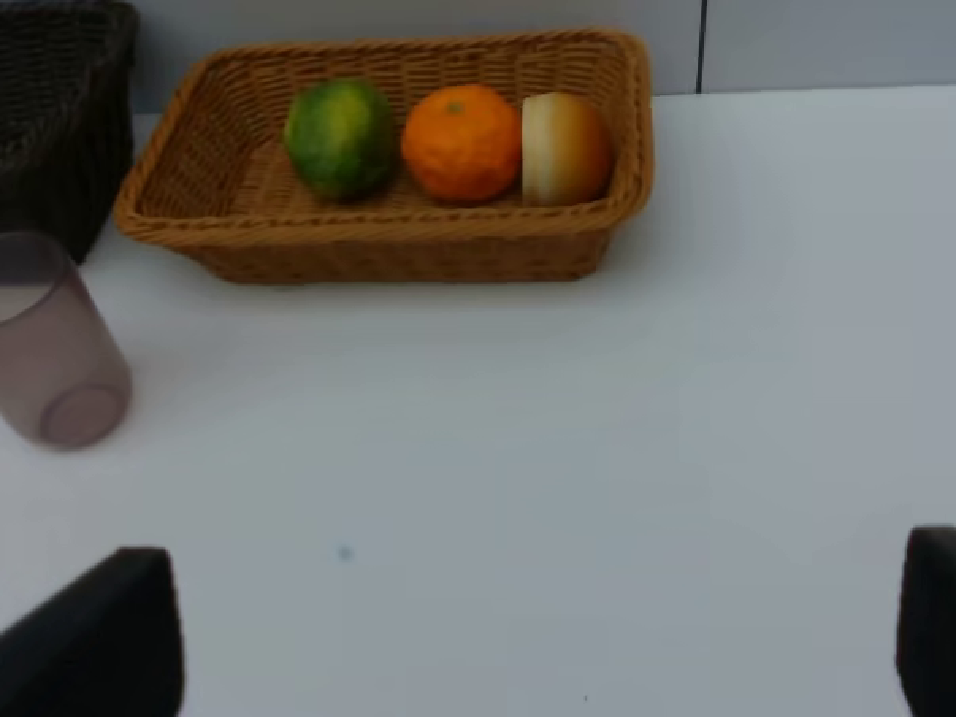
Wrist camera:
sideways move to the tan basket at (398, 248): left: 0.05m
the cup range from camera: 0.41m
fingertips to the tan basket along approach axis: 0.35m
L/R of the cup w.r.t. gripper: left
